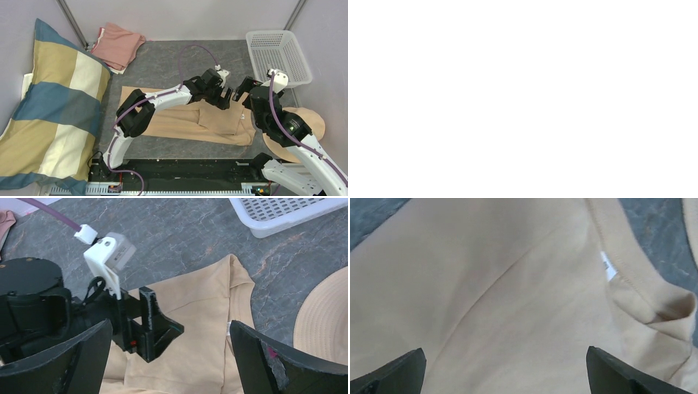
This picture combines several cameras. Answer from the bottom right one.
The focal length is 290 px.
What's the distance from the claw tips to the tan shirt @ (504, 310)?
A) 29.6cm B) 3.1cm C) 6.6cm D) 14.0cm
C) 6.6cm
